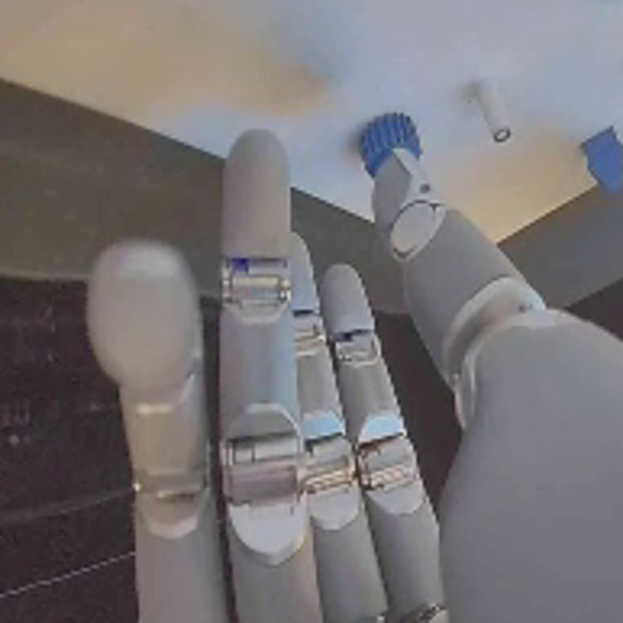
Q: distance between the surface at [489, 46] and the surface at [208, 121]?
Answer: Around 91 mm
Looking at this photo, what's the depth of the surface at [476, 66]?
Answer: Around 134 mm
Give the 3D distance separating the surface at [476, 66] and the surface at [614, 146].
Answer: Around 101 mm
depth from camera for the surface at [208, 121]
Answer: Around 133 mm
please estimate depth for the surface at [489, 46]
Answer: Around 127 mm
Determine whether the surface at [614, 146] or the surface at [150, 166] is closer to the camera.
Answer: The surface at [150, 166]
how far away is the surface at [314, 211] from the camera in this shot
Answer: Around 197 mm
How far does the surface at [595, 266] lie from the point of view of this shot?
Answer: Around 421 mm
